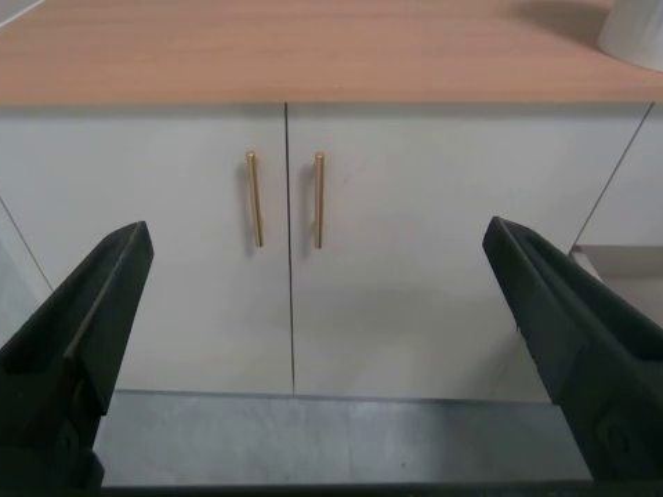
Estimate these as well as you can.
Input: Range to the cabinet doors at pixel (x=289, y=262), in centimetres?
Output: 63.2
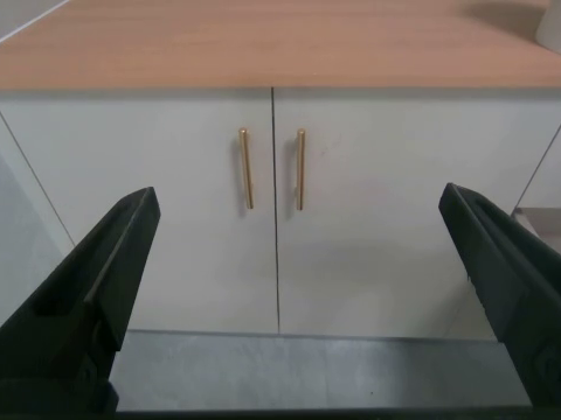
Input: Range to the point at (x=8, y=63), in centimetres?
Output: 49.4
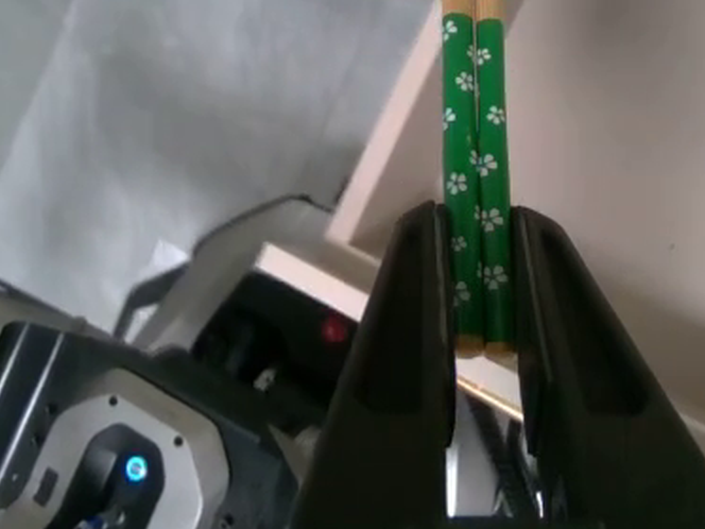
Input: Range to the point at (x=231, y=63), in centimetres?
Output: 105.1
